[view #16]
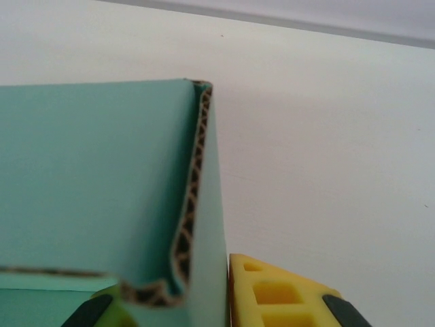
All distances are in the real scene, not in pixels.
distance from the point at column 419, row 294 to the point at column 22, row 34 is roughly 50.0 cm
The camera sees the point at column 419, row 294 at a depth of 18.8 cm.
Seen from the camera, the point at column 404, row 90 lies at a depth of 27.2 cm.
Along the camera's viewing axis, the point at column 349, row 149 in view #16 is 24.3 cm out.
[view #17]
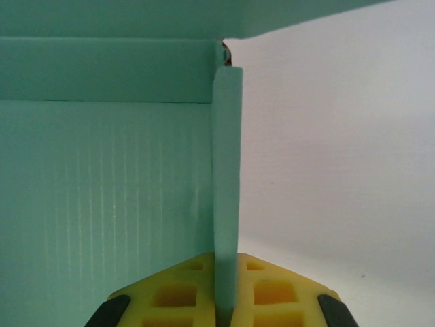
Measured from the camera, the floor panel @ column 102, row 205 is 12.2 cm away.
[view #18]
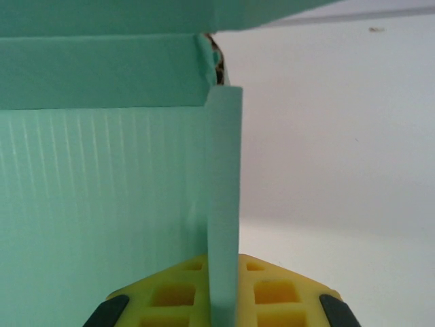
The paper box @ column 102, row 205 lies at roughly 12.7 cm from the camera.
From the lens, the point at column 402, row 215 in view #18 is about 24.3 cm away.
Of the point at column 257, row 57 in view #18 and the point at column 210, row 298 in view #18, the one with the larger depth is the point at column 257, row 57 in view #18.
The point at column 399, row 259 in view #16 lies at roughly 19.9 cm from the camera.
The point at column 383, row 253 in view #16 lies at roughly 20.1 cm from the camera.
